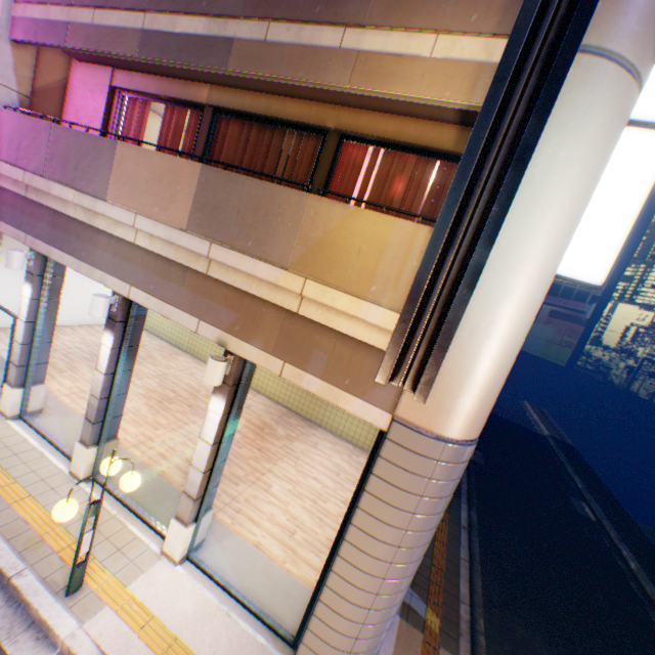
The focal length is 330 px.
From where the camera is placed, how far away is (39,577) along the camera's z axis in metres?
5.17

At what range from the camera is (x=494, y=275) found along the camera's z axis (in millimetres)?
3807

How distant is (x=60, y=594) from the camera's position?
199 inches

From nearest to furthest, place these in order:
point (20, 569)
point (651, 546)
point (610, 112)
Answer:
point (610, 112), point (20, 569), point (651, 546)

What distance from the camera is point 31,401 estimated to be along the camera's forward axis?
8281mm

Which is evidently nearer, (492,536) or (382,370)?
(382,370)

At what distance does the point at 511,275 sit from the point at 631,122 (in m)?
6.62

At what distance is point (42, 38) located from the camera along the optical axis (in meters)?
6.47

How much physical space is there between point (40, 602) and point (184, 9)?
929 centimetres

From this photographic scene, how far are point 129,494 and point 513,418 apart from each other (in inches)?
1009

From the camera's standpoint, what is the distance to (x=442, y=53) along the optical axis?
375 cm

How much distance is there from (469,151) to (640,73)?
129 inches

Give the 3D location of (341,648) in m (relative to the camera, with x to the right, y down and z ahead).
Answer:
(0.20, 4.74, 4.84)

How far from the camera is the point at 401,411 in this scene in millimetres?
4273

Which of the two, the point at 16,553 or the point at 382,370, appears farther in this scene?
the point at 16,553

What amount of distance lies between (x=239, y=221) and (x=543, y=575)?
12374 mm

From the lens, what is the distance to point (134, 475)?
497cm

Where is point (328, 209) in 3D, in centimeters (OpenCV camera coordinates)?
(1, -157, 436)

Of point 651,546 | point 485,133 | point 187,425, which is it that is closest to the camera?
point 485,133

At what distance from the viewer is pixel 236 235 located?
195 inches

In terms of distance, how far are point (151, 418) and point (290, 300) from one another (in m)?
7.72

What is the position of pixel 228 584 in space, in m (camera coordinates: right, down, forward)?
(-1.80, 4.68, 5.95)

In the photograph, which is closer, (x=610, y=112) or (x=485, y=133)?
(x=485, y=133)
